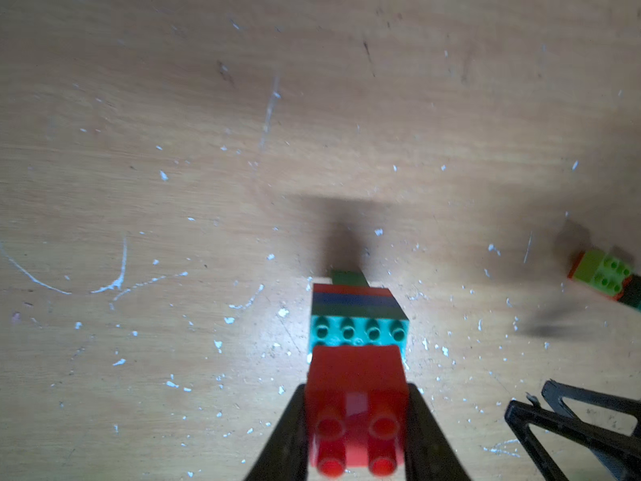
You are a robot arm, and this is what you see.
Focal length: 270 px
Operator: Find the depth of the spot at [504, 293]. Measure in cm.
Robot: 26.8 cm.
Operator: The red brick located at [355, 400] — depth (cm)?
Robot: 7.9 cm.
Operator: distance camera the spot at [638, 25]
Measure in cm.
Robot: 22.2 cm.
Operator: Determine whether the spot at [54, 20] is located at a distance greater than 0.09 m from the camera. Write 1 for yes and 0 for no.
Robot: 1
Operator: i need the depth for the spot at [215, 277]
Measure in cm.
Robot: 25.8 cm.
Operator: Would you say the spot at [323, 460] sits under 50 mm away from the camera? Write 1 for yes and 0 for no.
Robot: 0
